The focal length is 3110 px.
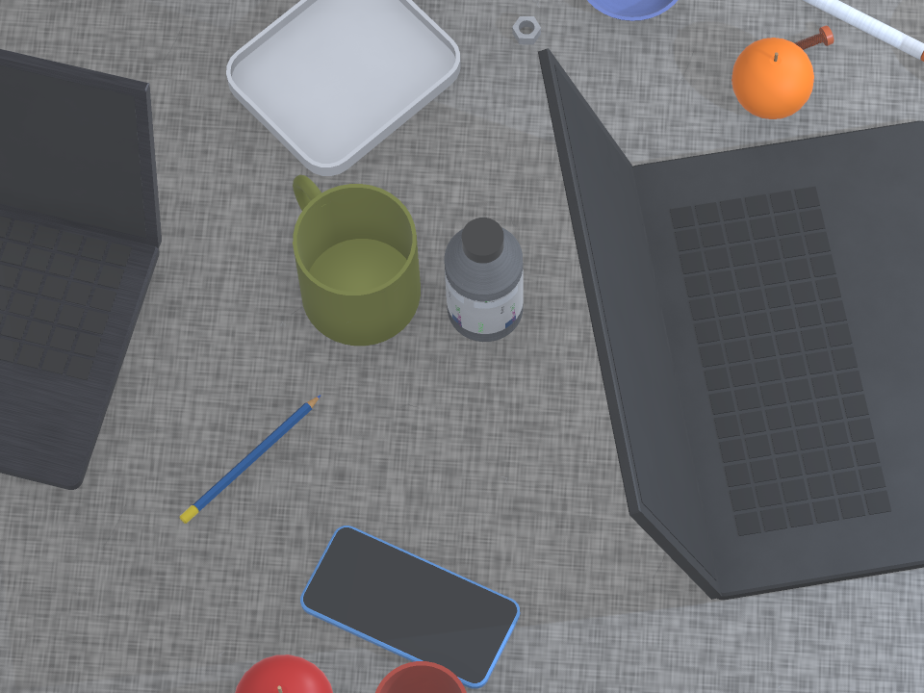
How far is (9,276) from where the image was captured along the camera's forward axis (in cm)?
231.6

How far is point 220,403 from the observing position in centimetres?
228.6

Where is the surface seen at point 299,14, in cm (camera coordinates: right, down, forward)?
(-12.6, -25.7, 241.0)

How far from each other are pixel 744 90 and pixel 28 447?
0.595m

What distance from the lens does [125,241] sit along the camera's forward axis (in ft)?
7.633

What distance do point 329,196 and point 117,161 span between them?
0.155m

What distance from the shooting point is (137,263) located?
231.9 cm

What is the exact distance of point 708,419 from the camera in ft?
7.414

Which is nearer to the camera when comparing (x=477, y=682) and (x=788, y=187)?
(x=477, y=682)

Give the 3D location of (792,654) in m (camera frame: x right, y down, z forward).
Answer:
(0.234, 0.218, 2.200)

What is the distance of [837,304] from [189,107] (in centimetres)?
51.8

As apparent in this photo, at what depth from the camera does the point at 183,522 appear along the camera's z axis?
2246 millimetres

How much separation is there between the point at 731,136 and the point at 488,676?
467mm

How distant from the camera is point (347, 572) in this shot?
7.293 feet

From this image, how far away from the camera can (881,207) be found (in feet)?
7.626
